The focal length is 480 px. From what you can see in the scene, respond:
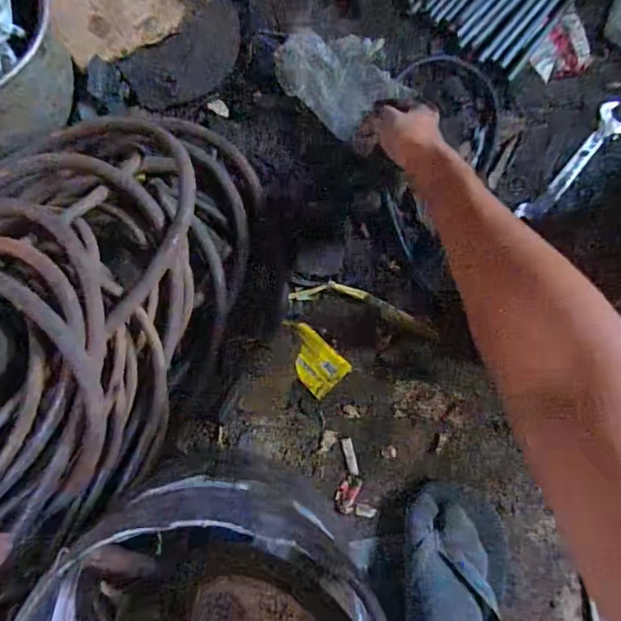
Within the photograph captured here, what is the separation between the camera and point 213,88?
62.6 centimetres

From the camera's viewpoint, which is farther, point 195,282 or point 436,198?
point 195,282

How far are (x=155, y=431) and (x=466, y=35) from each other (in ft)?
2.13

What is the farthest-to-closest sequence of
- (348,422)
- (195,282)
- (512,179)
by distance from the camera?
(512,179), (348,422), (195,282)

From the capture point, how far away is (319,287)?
0.58 metres

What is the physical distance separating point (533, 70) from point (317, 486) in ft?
2.06

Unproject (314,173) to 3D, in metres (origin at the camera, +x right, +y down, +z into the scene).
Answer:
(0.005, -0.176, 0.617)

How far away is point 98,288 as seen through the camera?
1.370 feet

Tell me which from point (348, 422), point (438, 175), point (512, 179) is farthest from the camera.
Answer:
point (512, 179)

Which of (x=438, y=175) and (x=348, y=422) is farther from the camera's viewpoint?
(x=348, y=422)

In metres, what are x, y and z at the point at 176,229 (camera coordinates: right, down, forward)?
(-0.125, -0.076, 0.451)

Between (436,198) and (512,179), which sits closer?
(436,198)

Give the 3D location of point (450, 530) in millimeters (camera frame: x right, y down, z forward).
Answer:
(157, 246, 537)

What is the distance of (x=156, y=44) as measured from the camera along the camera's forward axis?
0.62 m

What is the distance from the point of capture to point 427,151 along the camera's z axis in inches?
16.48

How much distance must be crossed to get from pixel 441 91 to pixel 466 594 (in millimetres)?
612

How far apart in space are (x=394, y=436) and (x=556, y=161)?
0.43 metres

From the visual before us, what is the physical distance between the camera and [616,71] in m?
0.68

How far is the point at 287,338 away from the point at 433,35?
46.3cm

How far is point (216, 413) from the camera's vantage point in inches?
21.56

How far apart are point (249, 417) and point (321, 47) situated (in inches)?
17.62

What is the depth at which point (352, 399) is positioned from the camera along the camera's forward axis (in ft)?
1.92

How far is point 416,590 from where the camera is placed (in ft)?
1.72
